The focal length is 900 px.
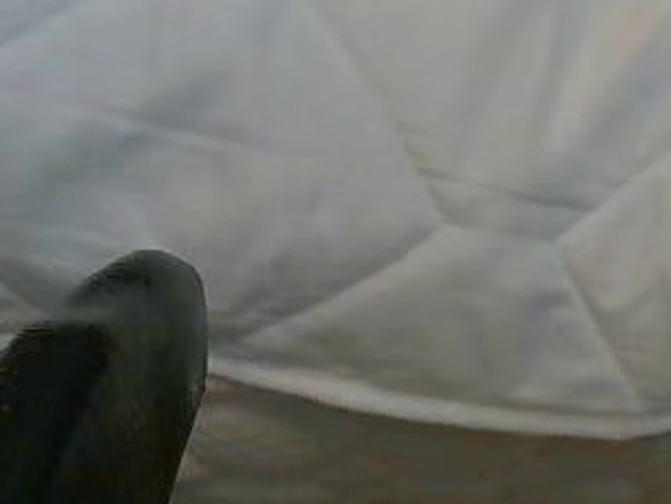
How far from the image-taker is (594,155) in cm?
25.7

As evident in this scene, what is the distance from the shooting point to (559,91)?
255mm

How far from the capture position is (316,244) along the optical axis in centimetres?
25.4

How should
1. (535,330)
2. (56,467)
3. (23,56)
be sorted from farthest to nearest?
1. (535,330)
2. (23,56)
3. (56,467)

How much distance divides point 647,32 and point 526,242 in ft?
0.247

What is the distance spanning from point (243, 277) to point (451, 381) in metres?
0.076

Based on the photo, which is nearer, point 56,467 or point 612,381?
point 56,467

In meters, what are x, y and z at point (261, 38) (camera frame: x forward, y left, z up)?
(0.243, 0.020, 0.058)

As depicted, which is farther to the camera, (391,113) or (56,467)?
(391,113)

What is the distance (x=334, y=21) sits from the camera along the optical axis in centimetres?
24.6

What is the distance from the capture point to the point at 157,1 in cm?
24.0

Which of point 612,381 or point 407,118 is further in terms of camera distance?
point 612,381

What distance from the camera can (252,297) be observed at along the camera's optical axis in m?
0.263

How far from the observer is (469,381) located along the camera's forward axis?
0.929ft

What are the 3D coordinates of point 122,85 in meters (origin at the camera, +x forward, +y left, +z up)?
(0.237, 0.055, 0.044)

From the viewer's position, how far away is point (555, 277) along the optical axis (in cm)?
26.2

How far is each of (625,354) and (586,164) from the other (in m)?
0.063

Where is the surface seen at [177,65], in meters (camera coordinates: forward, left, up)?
(0.239, 0.042, 0.050)

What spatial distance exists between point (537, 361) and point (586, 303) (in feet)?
0.081

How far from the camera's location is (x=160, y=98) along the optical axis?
0.784 ft

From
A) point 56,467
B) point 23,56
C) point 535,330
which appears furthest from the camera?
point 535,330

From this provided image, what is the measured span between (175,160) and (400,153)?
6.1cm

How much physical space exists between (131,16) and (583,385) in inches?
6.90
